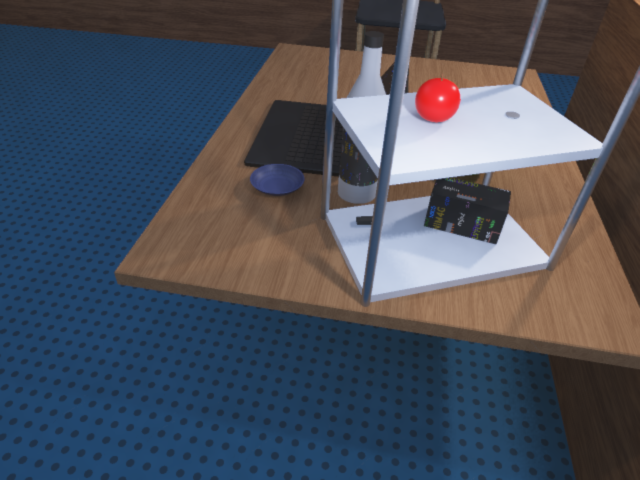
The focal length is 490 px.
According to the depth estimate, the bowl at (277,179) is 0.97 meters from the camera.
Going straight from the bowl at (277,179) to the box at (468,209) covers 0.38 meters.
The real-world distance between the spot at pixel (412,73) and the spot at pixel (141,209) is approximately 1.13 meters.
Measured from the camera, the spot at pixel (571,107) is 1.54 meters away.
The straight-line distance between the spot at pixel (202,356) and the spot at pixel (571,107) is 1.36 meters.
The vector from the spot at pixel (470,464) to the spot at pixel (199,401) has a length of 0.70 meters.
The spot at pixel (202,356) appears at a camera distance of 1.38 meters.
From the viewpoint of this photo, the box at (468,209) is 0.81 meters away.
